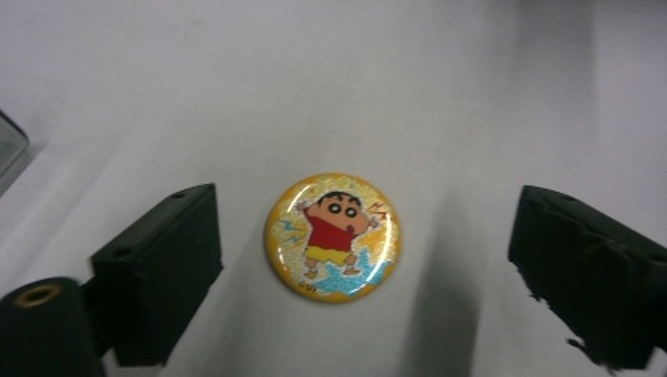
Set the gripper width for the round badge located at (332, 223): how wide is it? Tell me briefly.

Roughly 4.4 centimetres.

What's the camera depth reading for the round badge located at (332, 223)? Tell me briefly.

It's about 11.2 centimetres away.

